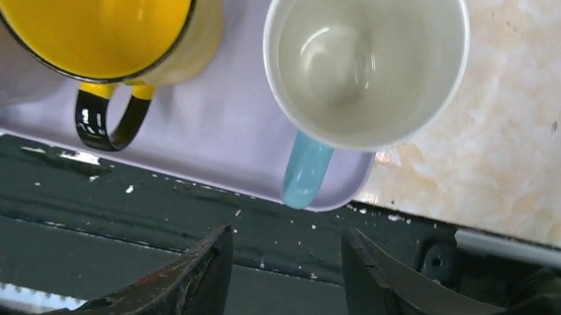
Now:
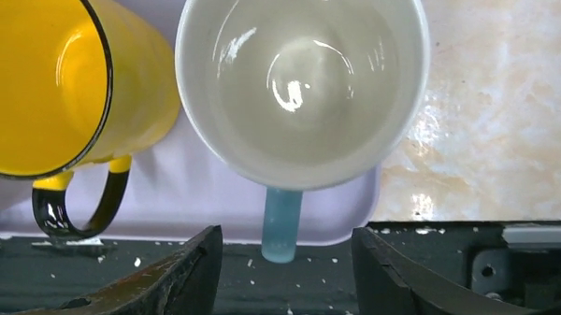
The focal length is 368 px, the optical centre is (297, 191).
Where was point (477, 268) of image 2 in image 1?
[429, 258]
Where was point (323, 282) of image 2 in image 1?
[299, 244]
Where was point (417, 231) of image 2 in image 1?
[388, 217]
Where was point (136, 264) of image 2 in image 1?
[128, 191]
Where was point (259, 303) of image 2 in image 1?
[237, 251]
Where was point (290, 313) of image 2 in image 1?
[262, 265]
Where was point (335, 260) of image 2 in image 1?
[313, 226]
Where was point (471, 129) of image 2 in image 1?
[453, 142]
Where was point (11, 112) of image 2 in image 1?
[62, 12]
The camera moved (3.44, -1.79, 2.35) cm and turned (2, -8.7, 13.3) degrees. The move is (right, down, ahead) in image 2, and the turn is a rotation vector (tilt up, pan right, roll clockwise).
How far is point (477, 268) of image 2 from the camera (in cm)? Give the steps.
Same point in image 1: (429, 258)
Lens distortion: small
Corrected for the turn = (429, 258) rotated by (-2, 8.7, -13.3) degrees = (512, 235)
Shift in x = 512 − 477 = 35 px
Pixels from centre = 512 − 297 = 215 px
Depth = (focal length × move right − pixels from centre × move ahead) / shift = (368 × 3.44 − 215 × 2.35) / 35 = (1265.92 − 505.25) / 35 = 760.67 / 35 = 21.7 cm
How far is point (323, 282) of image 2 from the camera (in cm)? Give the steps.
Same point in image 1: (299, 244)
Lens distortion: small
Corrected for the turn = (299, 244) rotated by (-2, 8.7, -13.3) degrees = (369, 250)
Shift in x = 369 − 323 = 46 px
Pixels from centre = 369 − 297 = 72 px
Depth = (focal length × move right − pixels from centre × move ahead) / shift = (368 × 3.44 − 72 × 2.35) / 46 = (1265.92 − 169.2) / 46 = 1096.72 / 46 = 23.8 cm
